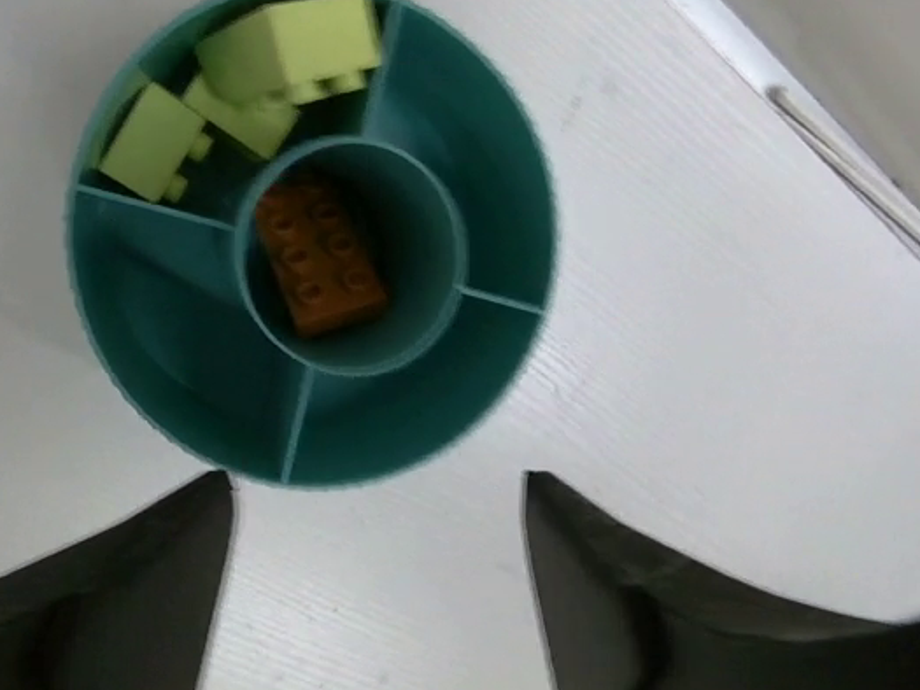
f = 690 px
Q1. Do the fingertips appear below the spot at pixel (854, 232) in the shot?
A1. Yes

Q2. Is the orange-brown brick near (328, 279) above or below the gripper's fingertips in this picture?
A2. Above

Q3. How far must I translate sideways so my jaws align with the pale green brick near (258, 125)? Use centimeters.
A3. 3.8 centimeters left

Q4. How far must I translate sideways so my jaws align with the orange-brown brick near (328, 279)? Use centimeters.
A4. 1.7 centimeters left

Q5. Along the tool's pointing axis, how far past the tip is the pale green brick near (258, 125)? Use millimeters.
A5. Approx. 119 millimeters

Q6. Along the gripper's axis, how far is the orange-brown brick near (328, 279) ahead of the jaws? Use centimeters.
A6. Approx. 9.1 centimeters

